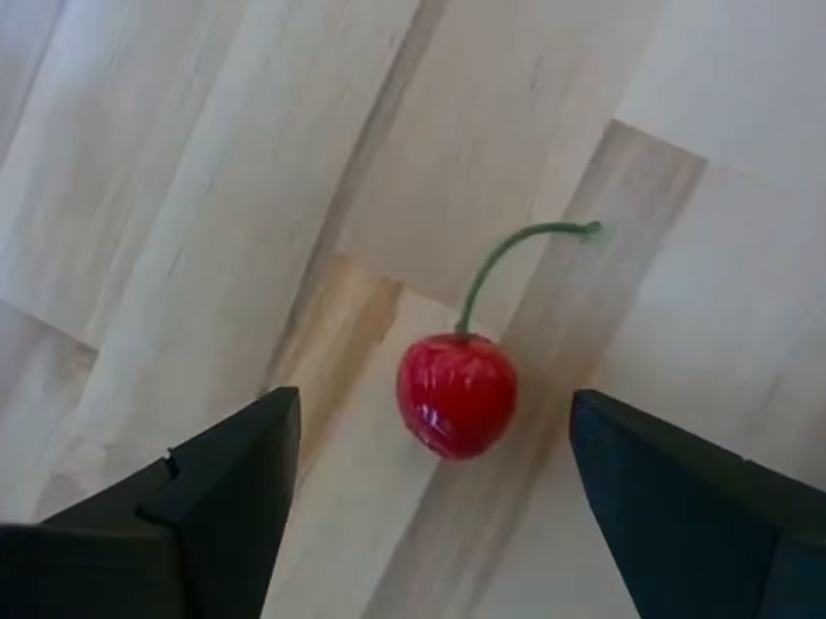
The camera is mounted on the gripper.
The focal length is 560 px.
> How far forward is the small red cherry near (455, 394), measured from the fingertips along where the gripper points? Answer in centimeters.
Around 1.0 cm
